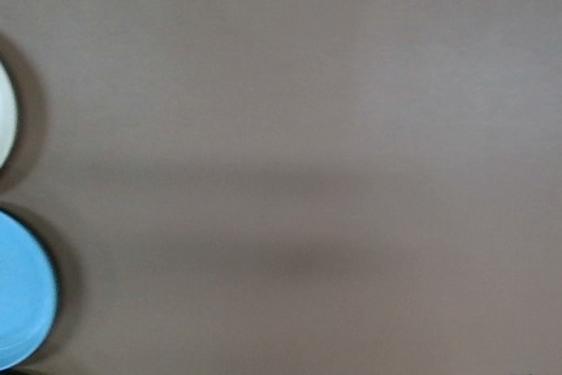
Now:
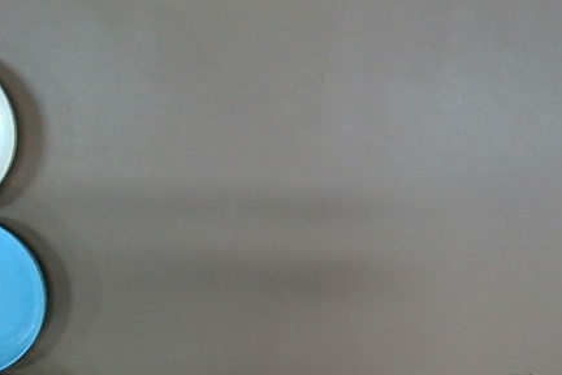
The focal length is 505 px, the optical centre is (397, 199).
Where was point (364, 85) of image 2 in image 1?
[400, 54]
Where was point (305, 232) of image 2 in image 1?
[335, 217]
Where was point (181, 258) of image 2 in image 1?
[201, 246]
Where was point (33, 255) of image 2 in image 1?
[41, 244]
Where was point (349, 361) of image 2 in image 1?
[383, 354]
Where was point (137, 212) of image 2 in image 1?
[151, 197]
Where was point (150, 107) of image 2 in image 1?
[163, 80]
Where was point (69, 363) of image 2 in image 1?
[84, 358]
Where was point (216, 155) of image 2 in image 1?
[237, 133]
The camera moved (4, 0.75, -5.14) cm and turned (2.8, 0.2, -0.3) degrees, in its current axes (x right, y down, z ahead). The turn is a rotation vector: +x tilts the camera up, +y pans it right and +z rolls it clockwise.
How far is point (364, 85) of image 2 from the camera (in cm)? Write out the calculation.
Match in image 1: (400, 54)
Lens distortion: small
With the camera's turn undone = (400, 54) rotated by (-2.8, -0.2, 0.3) degrees = (399, 80)
Shift in x = 399 - 364 = 35 px
Pixels from centre = 399 - 397 = 2 px
Depth = (focal length · move right - pixels from centre · move ahead) / shift = (505 · 4 - 2 · (-5.14)) / 35 = (2020 - (-10.28)) / 35 = 2030.28 / 35 = 58.0 cm
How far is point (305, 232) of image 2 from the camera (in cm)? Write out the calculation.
Match in image 1: (335, 217)
Lens distortion: small
With the camera's turn undone = (335, 217) rotated by (-2.8, -0.2, 0.3) degrees = (333, 241)
Shift in x = 333 - 305 = 28 px
Pixels from centre = 333 - 397 = -64 px
Depth = (focal length · move right - pixels from centre · move ahead) / shift = (505 · 4 - (-64) · (-5.14)) / 28 = (2020 - 328.96) / 28 = 1691.04 / 28 = 60.4 cm
